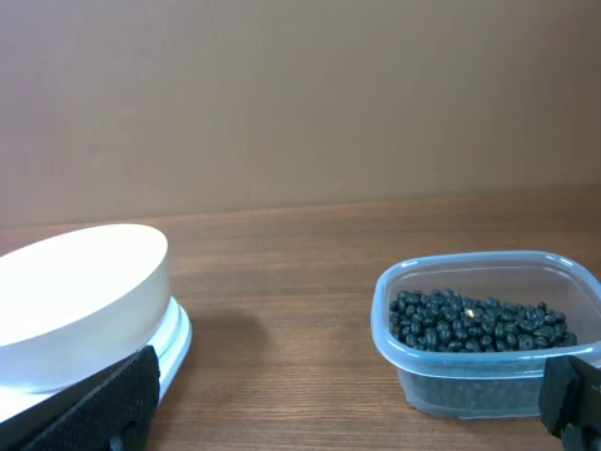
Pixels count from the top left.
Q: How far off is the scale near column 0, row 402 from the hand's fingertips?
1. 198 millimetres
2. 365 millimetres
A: 2.
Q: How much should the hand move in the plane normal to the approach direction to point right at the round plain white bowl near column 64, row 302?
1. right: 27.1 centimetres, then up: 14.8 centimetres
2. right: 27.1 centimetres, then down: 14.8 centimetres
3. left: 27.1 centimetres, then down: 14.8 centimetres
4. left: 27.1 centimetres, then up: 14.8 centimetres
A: 3.
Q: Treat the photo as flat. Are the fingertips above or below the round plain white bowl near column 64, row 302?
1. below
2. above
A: 1.
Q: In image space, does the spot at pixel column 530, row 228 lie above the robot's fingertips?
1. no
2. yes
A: 2.
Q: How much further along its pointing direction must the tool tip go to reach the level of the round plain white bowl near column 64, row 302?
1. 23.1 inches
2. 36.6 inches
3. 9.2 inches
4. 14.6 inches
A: 3.
